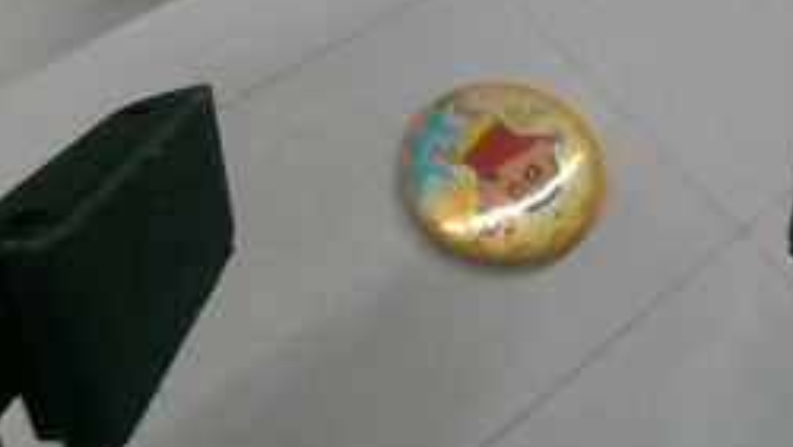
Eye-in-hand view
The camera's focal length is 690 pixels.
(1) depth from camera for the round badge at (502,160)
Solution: roughly 5.8 in
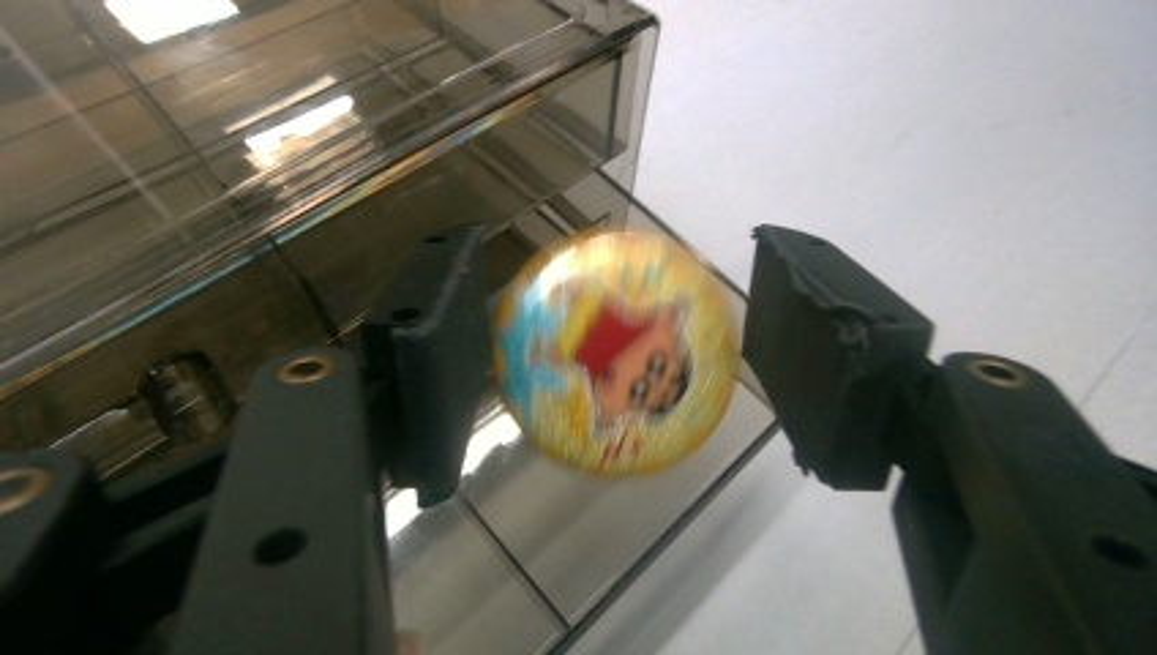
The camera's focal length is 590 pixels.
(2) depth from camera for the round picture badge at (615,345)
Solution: roughly 3.7 in
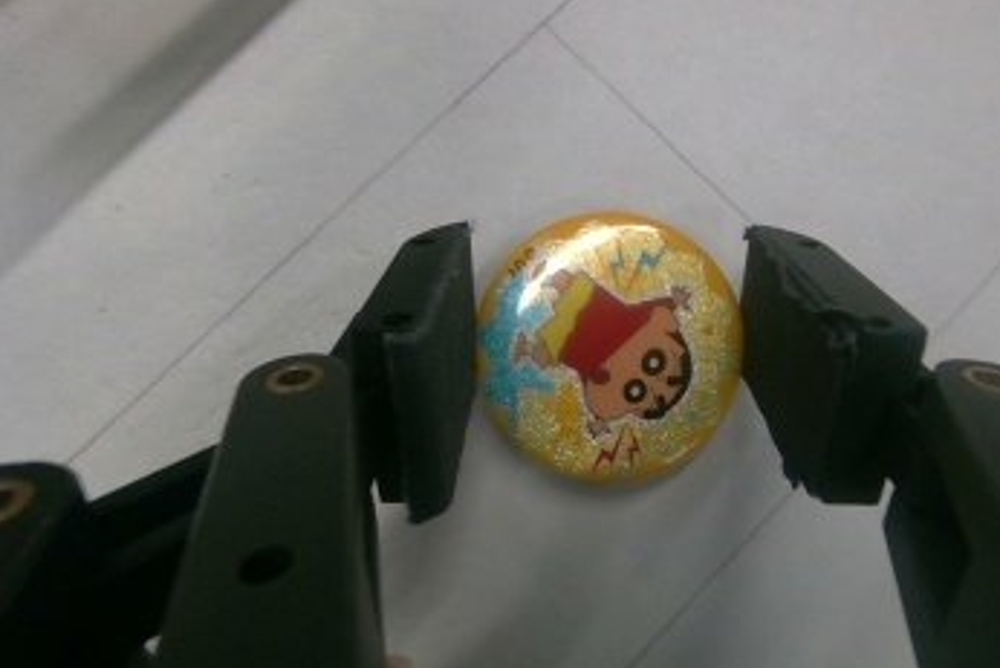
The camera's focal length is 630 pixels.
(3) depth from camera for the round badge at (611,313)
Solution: roughly 3.7 in
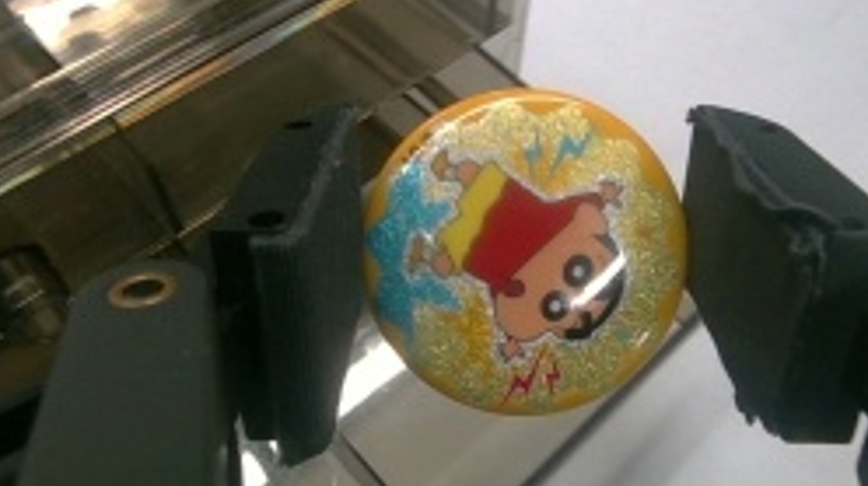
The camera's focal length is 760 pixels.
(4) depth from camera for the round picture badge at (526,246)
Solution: roughly 3.7 in
